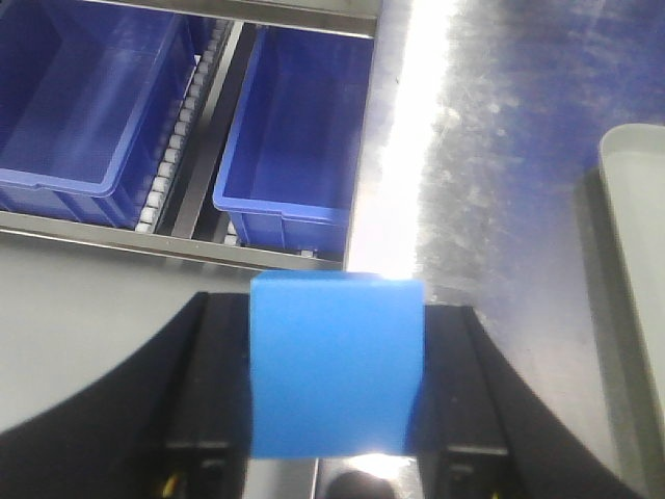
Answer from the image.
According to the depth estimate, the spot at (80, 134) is 965 mm from the camera.
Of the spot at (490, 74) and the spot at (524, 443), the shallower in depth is the spot at (524, 443).
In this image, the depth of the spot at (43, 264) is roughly 1047 mm.
